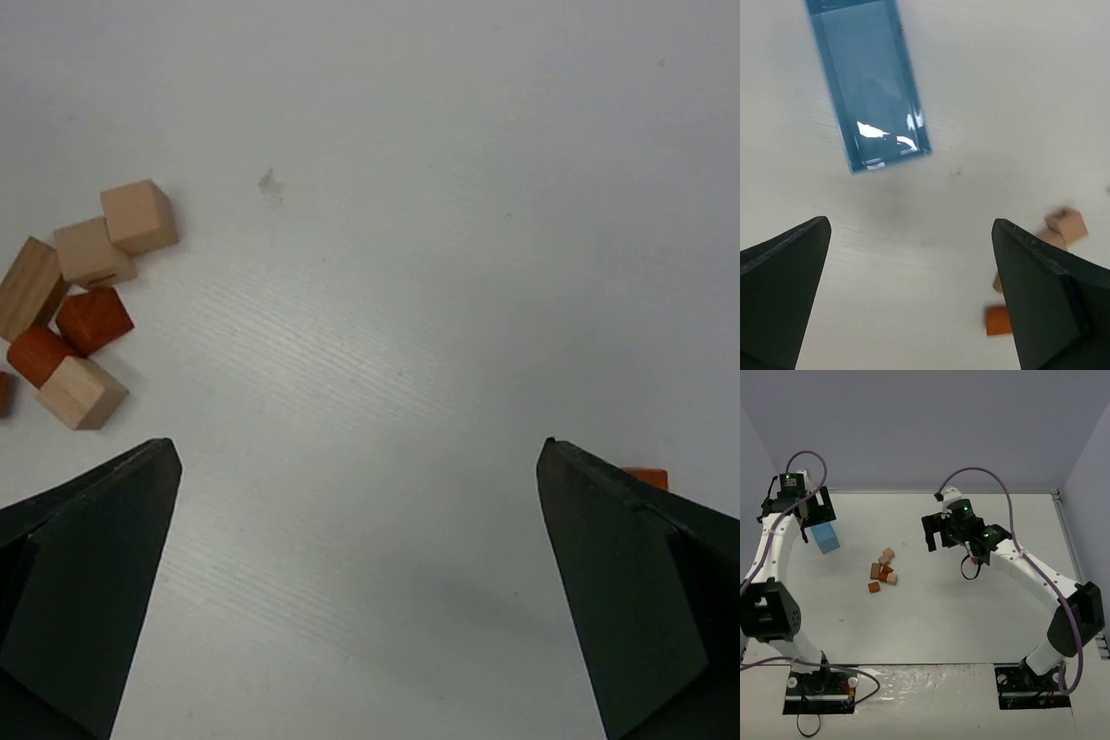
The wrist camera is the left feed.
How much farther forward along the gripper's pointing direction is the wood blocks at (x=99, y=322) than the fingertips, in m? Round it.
0.16 metres
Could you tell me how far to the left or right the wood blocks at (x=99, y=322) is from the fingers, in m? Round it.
0.15 metres left
